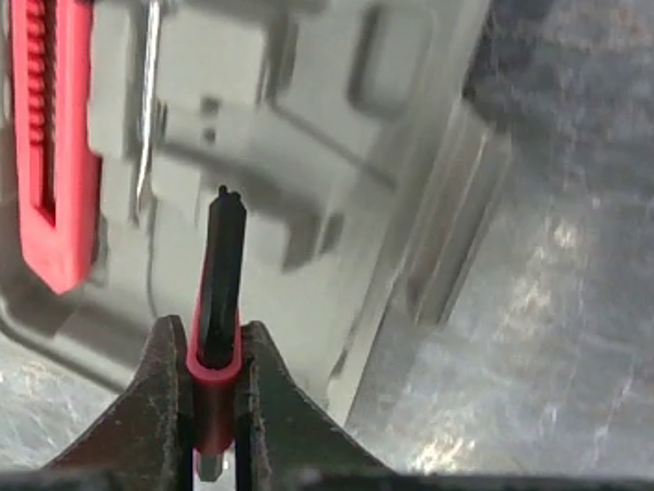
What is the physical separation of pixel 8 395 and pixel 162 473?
235 mm

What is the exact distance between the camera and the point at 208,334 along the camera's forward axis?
115 mm

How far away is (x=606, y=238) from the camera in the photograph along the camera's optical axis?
0.551ft

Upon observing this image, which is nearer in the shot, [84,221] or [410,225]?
[410,225]

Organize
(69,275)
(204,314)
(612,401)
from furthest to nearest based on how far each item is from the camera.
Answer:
(69,275) > (612,401) > (204,314)

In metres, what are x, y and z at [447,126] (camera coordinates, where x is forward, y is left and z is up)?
(0.160, -0.025, 0.025)

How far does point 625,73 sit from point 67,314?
0.167 meters

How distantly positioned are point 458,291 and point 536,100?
0.165 feet

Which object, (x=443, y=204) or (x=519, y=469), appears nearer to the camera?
(x=443, y=204)

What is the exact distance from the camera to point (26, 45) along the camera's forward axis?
0.571 ft

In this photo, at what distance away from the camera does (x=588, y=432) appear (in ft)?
0.628

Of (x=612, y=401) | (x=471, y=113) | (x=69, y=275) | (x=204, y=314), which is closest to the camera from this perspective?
(x=204, y=314)

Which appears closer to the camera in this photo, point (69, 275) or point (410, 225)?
point (410, 225)

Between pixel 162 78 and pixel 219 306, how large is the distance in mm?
74

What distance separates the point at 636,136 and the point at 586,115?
1.0cm

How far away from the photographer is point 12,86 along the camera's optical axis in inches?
7.22

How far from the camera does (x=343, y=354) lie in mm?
194

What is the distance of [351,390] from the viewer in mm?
196

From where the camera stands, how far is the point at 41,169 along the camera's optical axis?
0.636 ft

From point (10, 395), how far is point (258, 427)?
0.734 feet

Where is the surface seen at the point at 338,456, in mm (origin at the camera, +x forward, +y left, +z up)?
(82, -1, -24)

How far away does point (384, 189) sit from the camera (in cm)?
17.2

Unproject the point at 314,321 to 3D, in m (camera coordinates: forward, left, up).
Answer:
(0.194, 0.004, -0.020)
